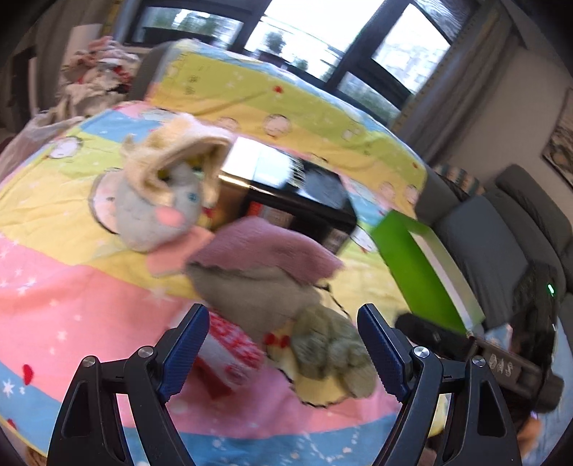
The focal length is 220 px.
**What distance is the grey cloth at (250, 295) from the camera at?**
about 0.192 metres

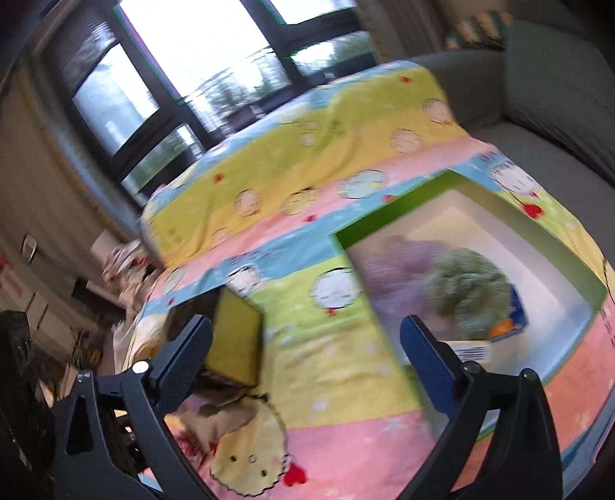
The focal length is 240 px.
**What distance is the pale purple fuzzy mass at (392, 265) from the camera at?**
about 0.257 metres

